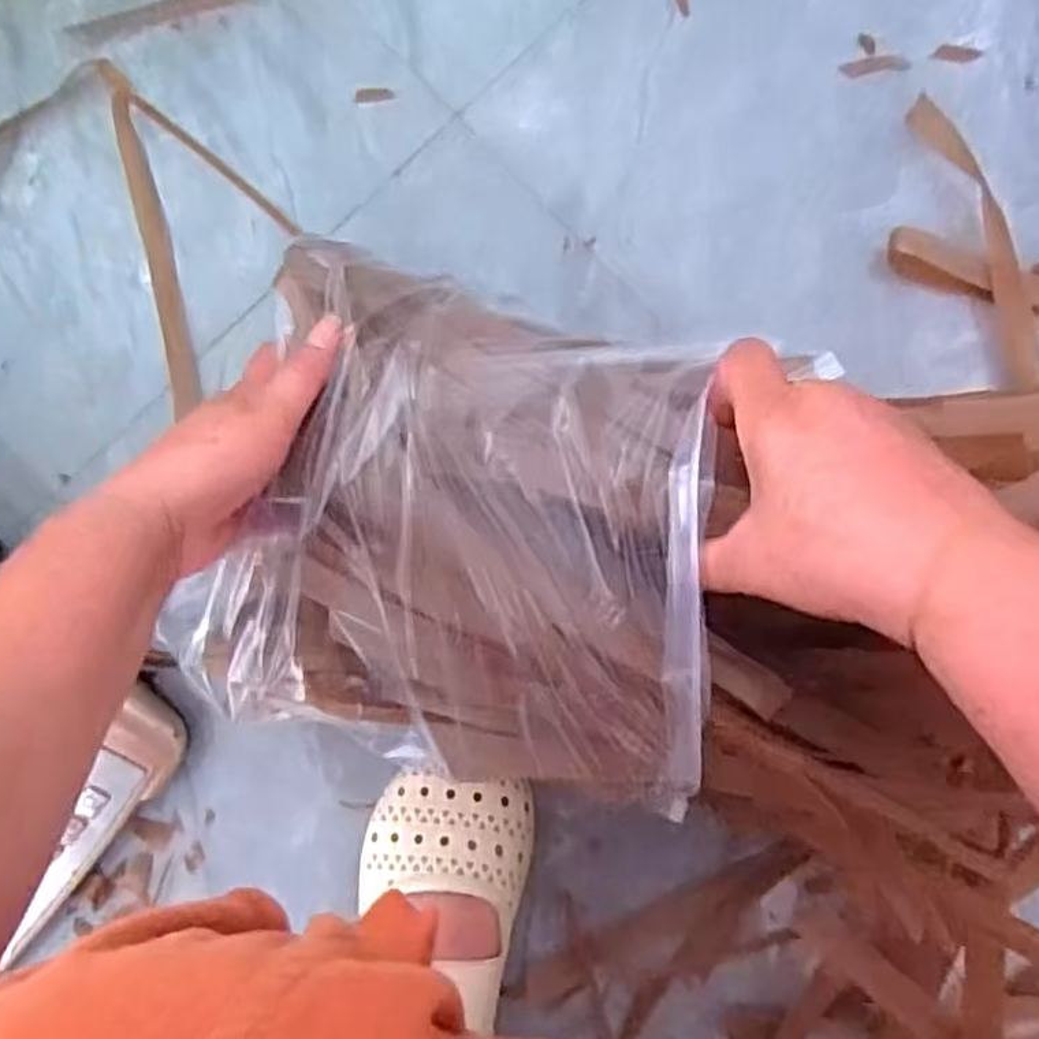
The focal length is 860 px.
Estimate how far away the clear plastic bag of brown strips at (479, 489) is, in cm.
38.3
